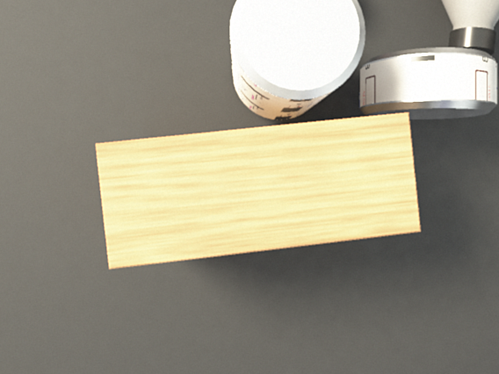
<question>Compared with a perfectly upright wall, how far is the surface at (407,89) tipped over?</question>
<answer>About 56 deg</answer>
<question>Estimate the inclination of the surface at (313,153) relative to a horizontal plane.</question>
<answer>About 0 deg</answer>
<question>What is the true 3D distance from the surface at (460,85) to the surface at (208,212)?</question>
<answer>About 15.9 cm</answer>
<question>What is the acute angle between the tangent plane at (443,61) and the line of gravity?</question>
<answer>About 81 deg</answer>
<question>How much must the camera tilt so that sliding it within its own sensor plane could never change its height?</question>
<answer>About 3 deg</answer>
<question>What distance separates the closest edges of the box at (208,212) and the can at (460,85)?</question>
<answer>About 0.5 cm</answer>
